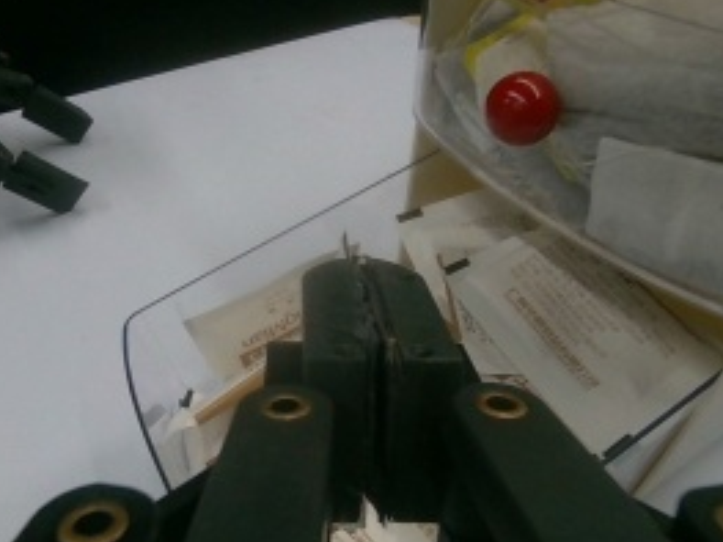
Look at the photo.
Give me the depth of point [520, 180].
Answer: About 16.8cm
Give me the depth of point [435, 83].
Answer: About 19.4cm
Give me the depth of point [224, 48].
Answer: About 56.2cm
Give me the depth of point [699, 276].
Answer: About 14.1cm
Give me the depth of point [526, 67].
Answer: About 15.1cm
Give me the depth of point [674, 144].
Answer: About 13.2cm
